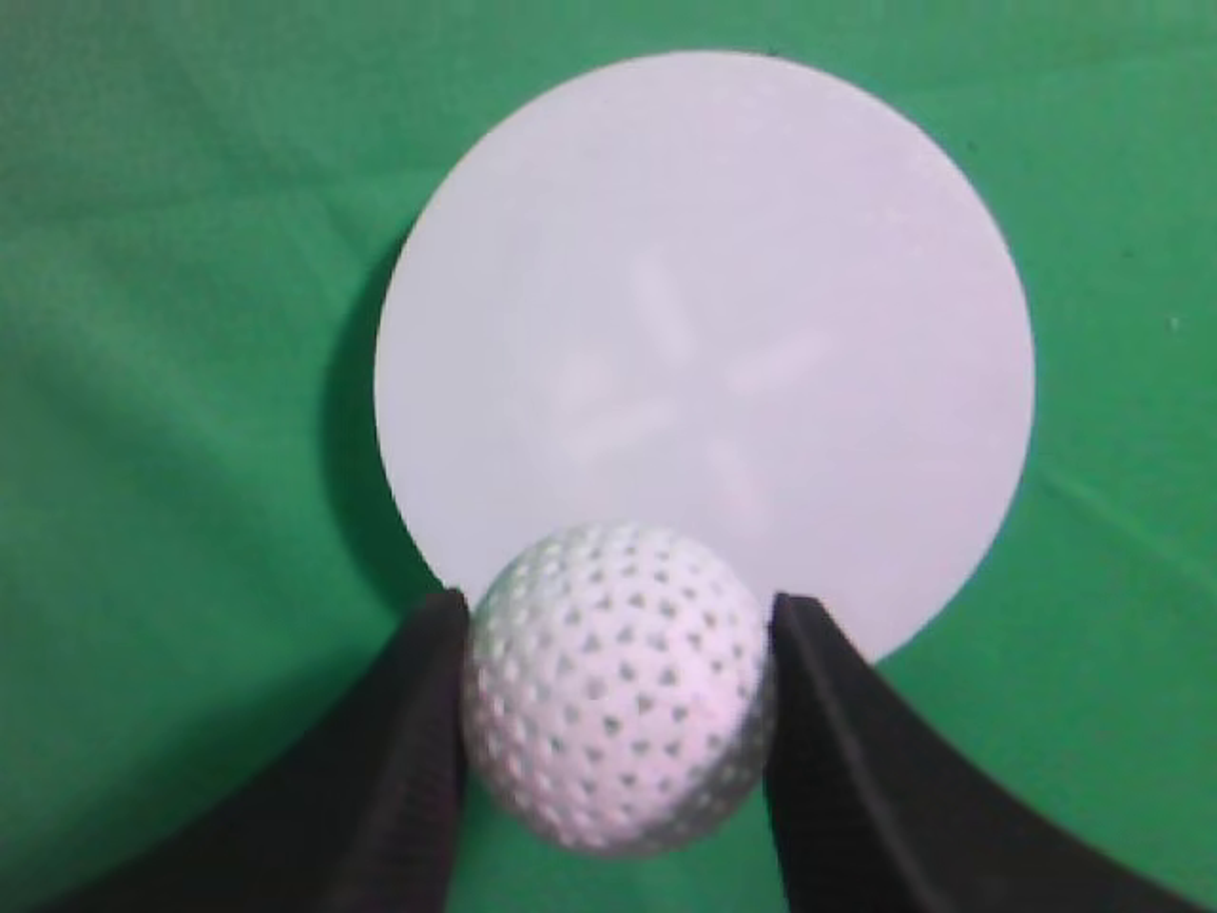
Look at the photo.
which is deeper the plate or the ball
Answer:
the plate
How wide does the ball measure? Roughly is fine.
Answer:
about 3 cm
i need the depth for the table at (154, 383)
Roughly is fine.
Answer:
about 21 cm
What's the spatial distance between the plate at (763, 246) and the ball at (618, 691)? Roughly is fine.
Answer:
about 10 cm
